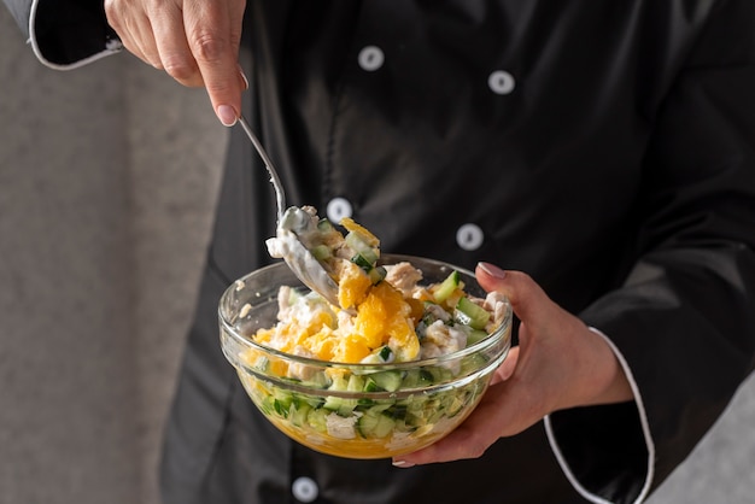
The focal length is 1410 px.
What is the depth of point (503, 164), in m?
1.09
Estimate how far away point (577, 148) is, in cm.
109.5
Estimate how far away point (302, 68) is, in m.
1.11
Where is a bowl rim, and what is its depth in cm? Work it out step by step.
Pixel: (372, 367)
Edge pixels: (220, 321), (509, 335)
Size in pixels = √((509 − 220)² + (335 − 321)²) = 289 px
True size ≈ 17.9 cm
Distance = focal length × true size ÷ size in pixels = 1410 × 17.9 ÷ 289 = 87.3 cm
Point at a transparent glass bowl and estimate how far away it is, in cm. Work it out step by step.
Pixel: (356, 387)
Edge pixels: (223, 351), (479, 397)
Size in pixels = √((479 − 223)² + (397 − 351)²) = 260 px
True size ≈ 15.7 cm
Distance = focal length × true size ÷ size in pixels = 1410 × 15.7 ÷ 260 = 85.1 cm
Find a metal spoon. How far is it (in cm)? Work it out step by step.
Pixel: (292, 234)
Edge pixels: (241, 116), (333, 304)
Size in pixels = √((333 − 241)² + (304 − 116)²) = 209 px
True size ≈ 12.8 cm
Distance = focal length × true size ÷ size in pixels = 1410 × 12.8 ÷ 209 = 86.4 cm
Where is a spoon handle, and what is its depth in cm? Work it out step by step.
Pixel: (269, 166)
Edge pixels: (243, 116), (282, 216)
Size in pixels = √((282 − 243)² + (216 − 116)²) = 107 px
True size ≈ 6.8 cm
Distance = focal length × true size ÷ size in pixels = 1410 × 6.8 ÷ 107 = 89.6 cm
